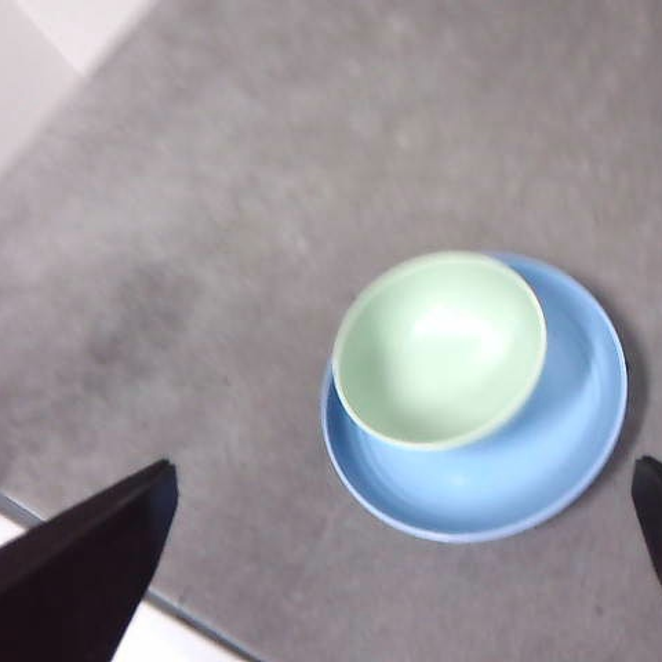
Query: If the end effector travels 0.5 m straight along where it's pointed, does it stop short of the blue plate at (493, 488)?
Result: No
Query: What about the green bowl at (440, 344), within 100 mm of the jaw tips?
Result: No
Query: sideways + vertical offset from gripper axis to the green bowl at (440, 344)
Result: Right by 0.026 m, down by 0.100 m
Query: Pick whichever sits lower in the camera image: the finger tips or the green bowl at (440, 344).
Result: The finger tips
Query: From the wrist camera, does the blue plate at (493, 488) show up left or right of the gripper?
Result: Right
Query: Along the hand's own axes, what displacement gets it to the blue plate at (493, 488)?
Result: Right by 0.055 m, down by 0.160 m, forward by 0.220 m
